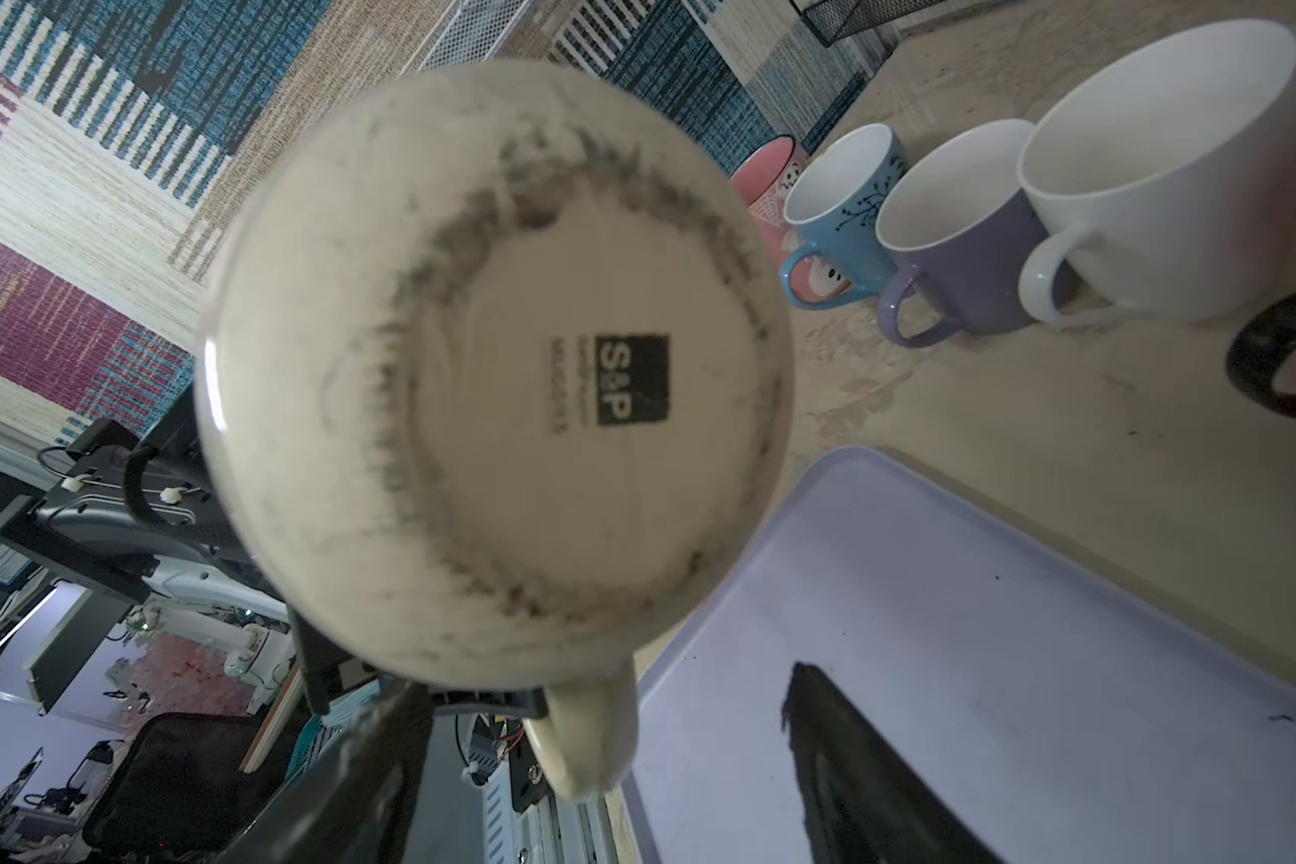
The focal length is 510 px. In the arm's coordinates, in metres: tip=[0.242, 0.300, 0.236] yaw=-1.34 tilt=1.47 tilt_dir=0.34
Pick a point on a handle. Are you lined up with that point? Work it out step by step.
Handle: pixel (902, 283)
Going straight down, the gripper lands at: (603, 695)
Error right in the image ~ 0.107 m
Error up in the image ~ 0.234 m
Image right, in the arm's axes = (cos(yaw), sin(yaw)) = (cos(-1.34), sin(-1.34)) = (0.229, -0.973)
Image up, in the arm's axes = (-sin(yaw), cos(yaw)) = (0.973, 0.229)
Move = error right * image right + error up * image up = 0.107 * (0.229, -0.973) + 0.234 * (0.973, 0.229) = (0.252, -0.051) m
Target = tip + move = (0.242, 0.300) + (0.252, -0.051) = (0.494, 0.249) m
Distance to move = sqrt(0.252**2 + (-0.051)**2) = 0.257 m
Lined up (within 0.02 m)? 0.257 >= 0.02, so no
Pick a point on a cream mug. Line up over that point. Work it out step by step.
Cream mug: pixel (600, 289)
Going straight down, the gripper lands at: (603, 695)
Error right in the image ~ 0.051 m
Error up in the image ~ 0.011 m
Image right, in the arm's axes = (cos(yaw), sin(yaw)) = (cos(-1.34), sin(-1.34)) = (0.229, -0.973)
Image up, in the arm's axes = (-sin(yaw), cos(yaw)) = (0.973, 0.229)
Move = error right * image right + error up * image up = 0.051 * (0.229, -0.973) + 0.011 * (0.973, 0.229) = (0.022, -0.047) m
Target = tip + move = (0.242, 0.300) + (0.022, -0.047) = (0.264, 0.253) m
Distance to move = sqrt(0.022**2 + (-0.047)**2) = 0.052 m
Lined up before moving (within 0.02 m)? 0.052 >= 0.02, so no
